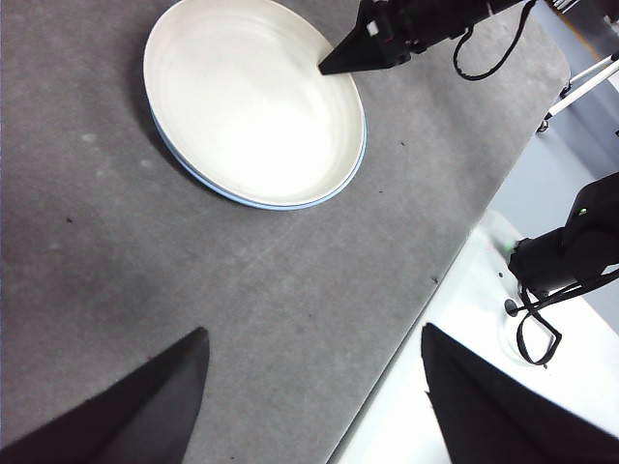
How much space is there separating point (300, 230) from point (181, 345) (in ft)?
0.947

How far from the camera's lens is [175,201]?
0.347 m

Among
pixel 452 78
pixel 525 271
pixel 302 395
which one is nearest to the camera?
pixel 302 395

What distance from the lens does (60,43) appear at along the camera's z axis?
1.147ft

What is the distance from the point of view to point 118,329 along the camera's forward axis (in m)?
0.294

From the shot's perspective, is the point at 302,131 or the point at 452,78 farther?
the point at 452,78

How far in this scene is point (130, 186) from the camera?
1.095 feet

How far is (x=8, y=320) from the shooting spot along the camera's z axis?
26.7cm

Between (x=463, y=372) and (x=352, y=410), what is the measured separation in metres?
0.285

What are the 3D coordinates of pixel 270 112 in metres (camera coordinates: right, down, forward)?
(-0.045, -0.116, 0.423)

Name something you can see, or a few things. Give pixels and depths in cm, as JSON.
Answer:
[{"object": "white plate", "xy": [252, 97], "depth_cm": 42.0}]

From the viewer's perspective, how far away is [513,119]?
0.640m

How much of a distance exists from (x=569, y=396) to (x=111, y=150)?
20.19 inches

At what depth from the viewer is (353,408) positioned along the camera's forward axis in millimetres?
355

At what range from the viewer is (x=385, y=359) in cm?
38.6

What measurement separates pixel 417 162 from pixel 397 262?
5.30 inches

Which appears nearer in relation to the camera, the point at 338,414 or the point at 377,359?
the point at 338,414

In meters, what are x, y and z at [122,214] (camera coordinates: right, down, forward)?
(-0.143, -0.014, 0.323)
